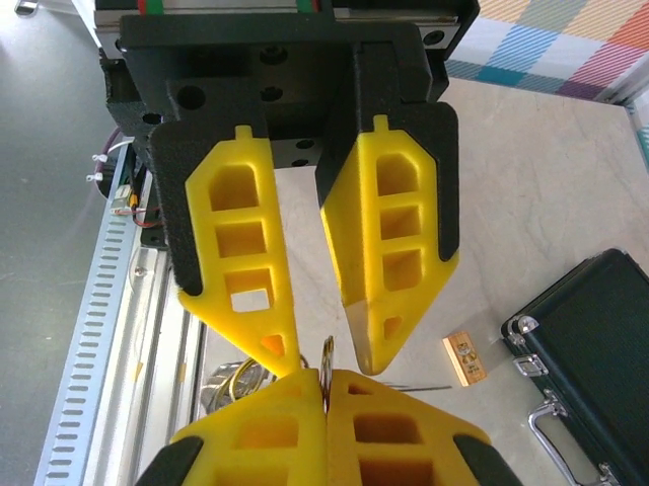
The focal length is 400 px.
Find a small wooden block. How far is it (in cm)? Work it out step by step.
Pixel: (458, 344)
Edge pixels: (454, 334), (475, 381)
Apparent size = √((475 - 454)² + (381 - 334)²) = 51 px
Real size ≈ 5.9 cm
Distance = focal length · real size / apparent size = 400 · 5.9 / 51 = 46.3 cm
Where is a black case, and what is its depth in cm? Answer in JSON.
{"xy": [578, 339], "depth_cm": 45.9}
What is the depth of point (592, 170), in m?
0.661
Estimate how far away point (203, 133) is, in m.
0.088
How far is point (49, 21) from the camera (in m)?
0.564
